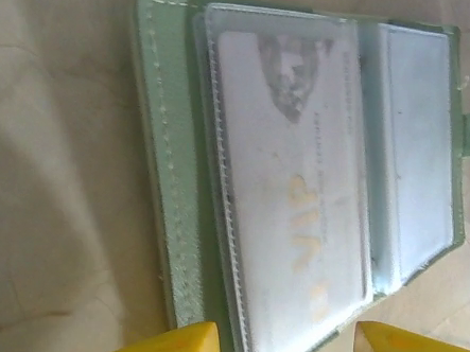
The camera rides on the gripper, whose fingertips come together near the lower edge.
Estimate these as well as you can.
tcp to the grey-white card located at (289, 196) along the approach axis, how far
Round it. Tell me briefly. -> 3 cm along the approach axis.
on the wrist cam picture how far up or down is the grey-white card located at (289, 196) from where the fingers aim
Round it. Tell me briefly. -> That's 2 cm up, gripper frame.
